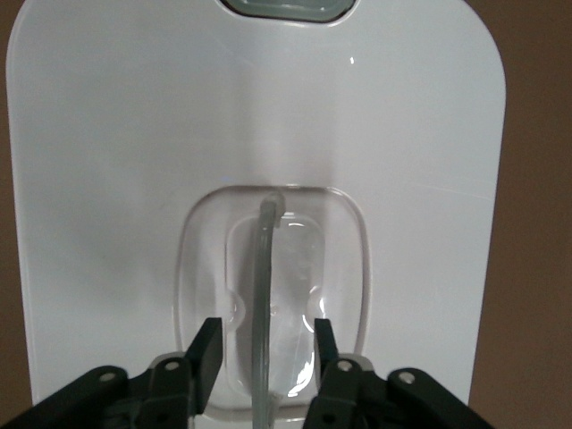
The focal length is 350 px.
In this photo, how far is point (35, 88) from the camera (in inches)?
5.70

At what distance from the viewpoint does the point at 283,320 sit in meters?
0.177

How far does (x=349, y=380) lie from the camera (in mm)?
108

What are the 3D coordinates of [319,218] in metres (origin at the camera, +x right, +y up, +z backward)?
(0.015, 0.000, -0.171)

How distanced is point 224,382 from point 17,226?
12.3 centimetres

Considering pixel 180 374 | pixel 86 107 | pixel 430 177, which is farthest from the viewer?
pixel 430 177

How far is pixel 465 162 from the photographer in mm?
175

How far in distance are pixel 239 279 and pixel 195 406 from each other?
62mm

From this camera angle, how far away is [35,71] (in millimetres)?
144

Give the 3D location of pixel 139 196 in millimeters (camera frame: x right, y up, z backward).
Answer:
(-68, 10, -158)

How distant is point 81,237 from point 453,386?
8.35 inches

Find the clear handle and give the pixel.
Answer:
(262, 295)

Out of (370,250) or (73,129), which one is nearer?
(73,129)

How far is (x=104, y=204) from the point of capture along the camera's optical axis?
0.157 m

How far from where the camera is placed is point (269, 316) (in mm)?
170

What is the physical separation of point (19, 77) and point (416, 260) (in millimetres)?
200

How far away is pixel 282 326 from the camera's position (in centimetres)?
17.8
